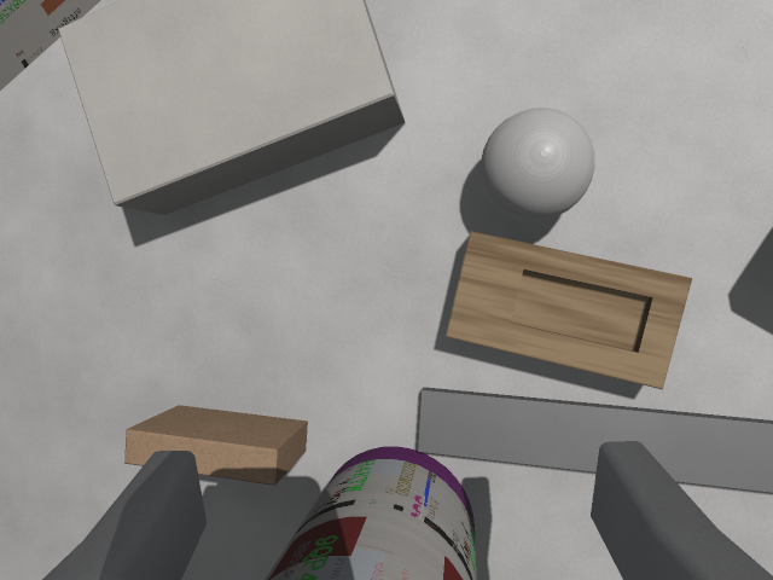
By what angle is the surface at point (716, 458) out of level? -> roughly 0°
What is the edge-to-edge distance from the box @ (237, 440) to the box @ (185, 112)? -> roughly 86 mm
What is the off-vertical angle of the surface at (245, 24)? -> roughly 90°
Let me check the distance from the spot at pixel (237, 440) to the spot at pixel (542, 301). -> roughly 127 mm
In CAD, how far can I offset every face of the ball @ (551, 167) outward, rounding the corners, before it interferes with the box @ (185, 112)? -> roughly 35 mm
